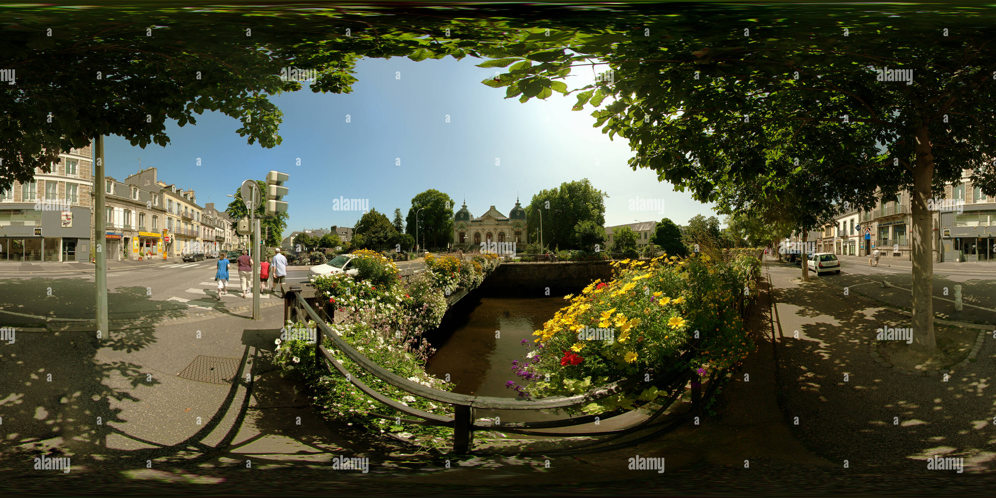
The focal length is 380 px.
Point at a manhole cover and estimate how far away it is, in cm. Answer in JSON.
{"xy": [211, 370], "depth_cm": 464.4}
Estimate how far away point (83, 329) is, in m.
4.39
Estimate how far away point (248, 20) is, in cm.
358.4
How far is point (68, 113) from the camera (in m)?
4.11
